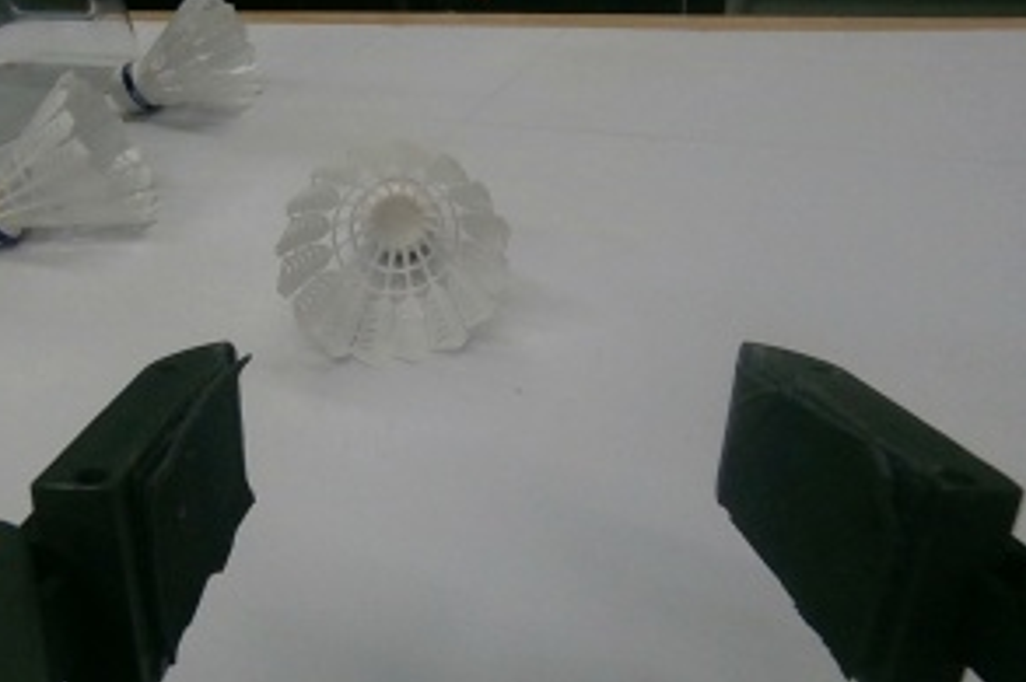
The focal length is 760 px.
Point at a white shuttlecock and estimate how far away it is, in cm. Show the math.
Location: (393, 239)
Edges: (278, 253), (502, 253)
Apparent size = 502 - 278 = 224 px
Physical size ≈ 6.3 cm
Distance = focal length · physical size / apparent size = 760 · 6.3 / 224 = 21.4 cm
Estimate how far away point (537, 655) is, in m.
0.14
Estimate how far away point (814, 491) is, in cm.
8.2
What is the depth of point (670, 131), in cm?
32.8
